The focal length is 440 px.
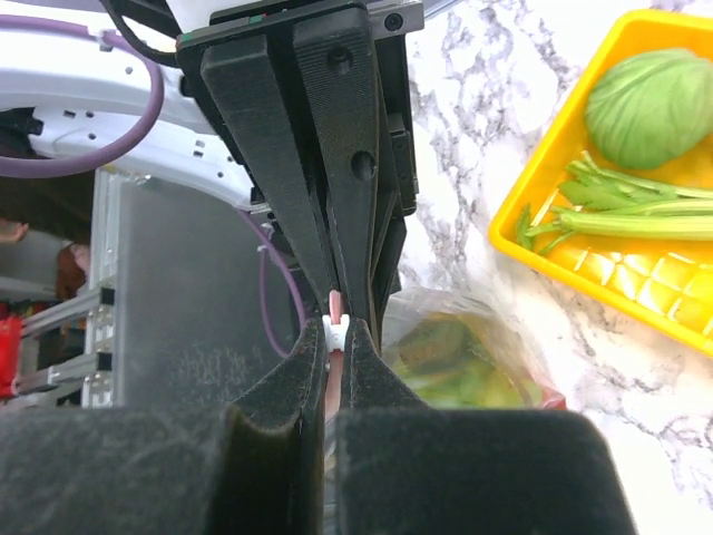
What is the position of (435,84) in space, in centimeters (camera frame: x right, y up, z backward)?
(9.5, 23.3, -54.8)

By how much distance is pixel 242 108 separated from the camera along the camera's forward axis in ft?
0.44

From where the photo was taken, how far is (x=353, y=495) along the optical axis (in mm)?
30

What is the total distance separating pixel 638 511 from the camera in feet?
1.16

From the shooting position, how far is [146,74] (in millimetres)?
264

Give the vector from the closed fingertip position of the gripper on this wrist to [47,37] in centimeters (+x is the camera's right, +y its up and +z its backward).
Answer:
(-18.4, 16.1, -11.4)

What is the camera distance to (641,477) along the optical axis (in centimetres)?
35.8

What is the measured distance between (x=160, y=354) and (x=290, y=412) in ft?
2.25

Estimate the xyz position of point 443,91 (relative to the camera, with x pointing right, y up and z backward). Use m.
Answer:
(0.105, 0.220, -0.539)

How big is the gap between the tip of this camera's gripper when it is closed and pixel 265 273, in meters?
0.48

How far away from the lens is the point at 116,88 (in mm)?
269

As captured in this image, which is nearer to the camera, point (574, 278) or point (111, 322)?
point (574, 278)

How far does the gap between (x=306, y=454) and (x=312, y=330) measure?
2.71 inches

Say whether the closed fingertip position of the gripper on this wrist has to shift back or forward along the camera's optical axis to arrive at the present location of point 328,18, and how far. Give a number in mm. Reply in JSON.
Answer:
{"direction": "back", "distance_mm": 25}

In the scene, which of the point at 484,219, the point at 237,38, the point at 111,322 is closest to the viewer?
the point at 237,38

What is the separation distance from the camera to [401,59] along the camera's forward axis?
0.16 metres

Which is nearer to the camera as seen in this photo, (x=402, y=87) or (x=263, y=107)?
(x=263, y=107)

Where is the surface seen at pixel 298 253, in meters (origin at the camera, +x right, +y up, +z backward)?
(-0.021, 0.006, -0.153)

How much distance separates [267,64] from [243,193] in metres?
0.31

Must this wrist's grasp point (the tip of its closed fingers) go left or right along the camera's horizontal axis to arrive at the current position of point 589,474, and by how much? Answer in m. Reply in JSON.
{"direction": "right", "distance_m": 0.022}

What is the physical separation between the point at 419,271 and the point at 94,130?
34.0 centimetres

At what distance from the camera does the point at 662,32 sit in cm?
37.4

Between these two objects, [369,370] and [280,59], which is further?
[280,59]

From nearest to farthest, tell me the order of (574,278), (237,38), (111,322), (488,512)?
(488,512) < (237,38) < (574,278) < (111,322)

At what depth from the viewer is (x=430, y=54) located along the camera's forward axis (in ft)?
1.84

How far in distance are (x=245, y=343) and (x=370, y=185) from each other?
1.633 feet

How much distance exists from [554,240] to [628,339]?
0.365 feet
